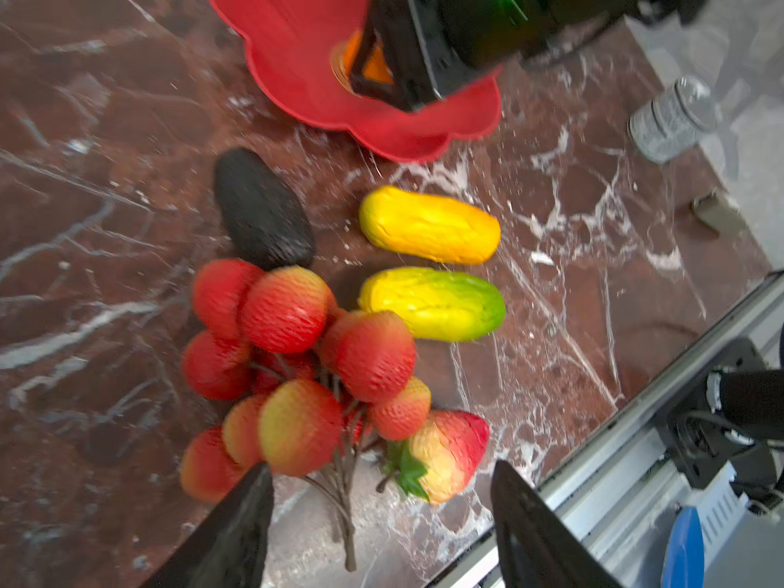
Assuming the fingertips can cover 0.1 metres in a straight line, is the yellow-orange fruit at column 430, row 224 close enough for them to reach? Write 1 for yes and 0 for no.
0

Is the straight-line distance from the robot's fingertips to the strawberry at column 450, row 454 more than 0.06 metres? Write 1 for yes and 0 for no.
1

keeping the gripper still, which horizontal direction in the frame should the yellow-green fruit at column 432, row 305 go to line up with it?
left

